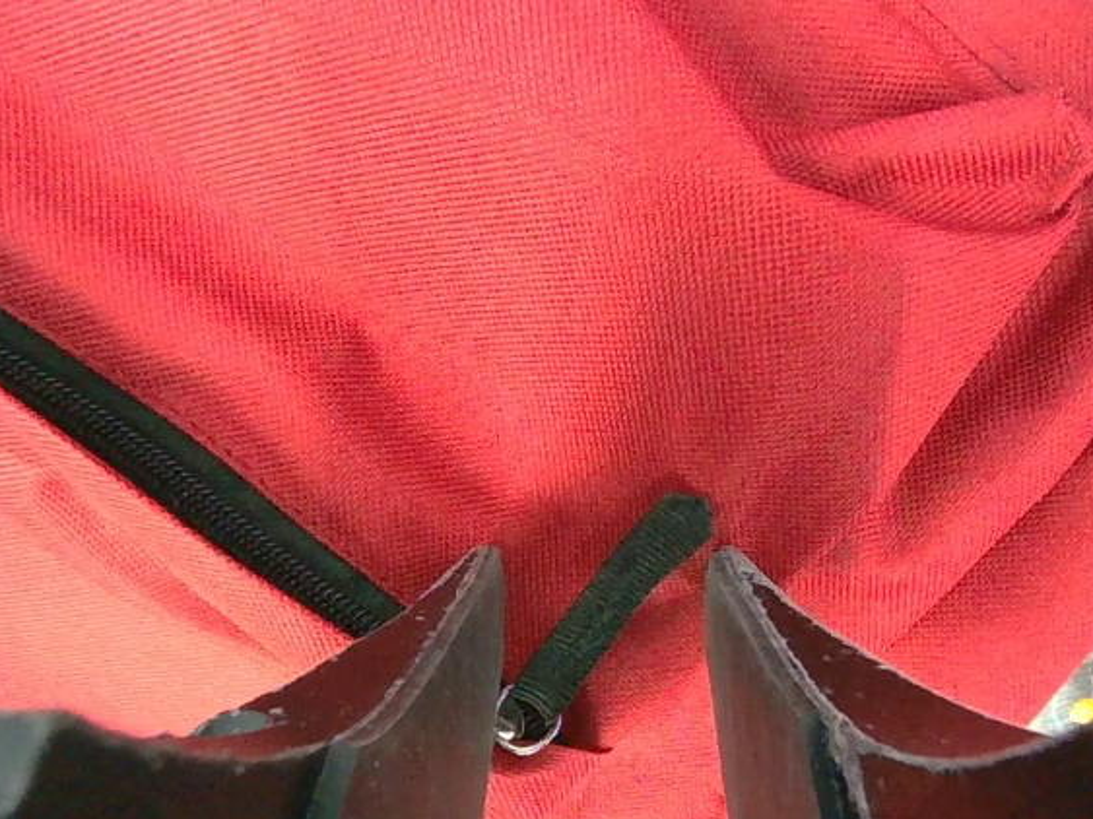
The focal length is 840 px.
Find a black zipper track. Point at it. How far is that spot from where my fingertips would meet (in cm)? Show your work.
Where the fingertips would meet: at (604, 563), depth ~ 15.0 cm
Black zipper track: at (20, 360), depth ~ 13.0 cm
Forward = object depth - fingertip depth = 13.0 - 15.0 = -2.0 cm
Right of the fingertips ~ -9.1 cm
Down from the fingertips ~ -3.4 cm
Total distance = sqrt(forward**2 + right**2 + down**2) = sqrt((-2.0)**2 + (-9.1)**2 + (-3.4)**2) = 9.9 cm
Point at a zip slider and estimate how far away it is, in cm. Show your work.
Pixel: (666, 538)
Opposite edges: (503, 746), (695, 497)
Span in pixels = sqrt((695 - 503)**2 + (746 - 497)**2) = 314 px
Physical span ~ 5.8 cm
Depth = focal length * physical span / span in pixels = 840 * 5.8 / 314 = 15.5 cm
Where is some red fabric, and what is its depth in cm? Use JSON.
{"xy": [917, 272], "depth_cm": 13.5}
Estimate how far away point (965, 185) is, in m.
0.13
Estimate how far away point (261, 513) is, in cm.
14.0
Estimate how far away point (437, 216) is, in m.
0.13
